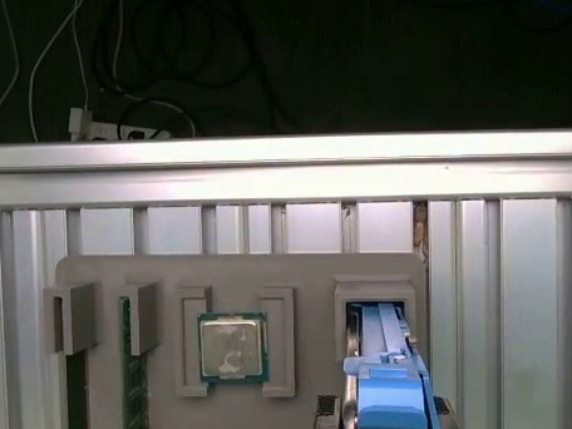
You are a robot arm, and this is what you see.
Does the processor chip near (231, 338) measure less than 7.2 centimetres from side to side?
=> Yes.
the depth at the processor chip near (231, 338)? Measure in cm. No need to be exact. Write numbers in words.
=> Twenty-six centimetres.
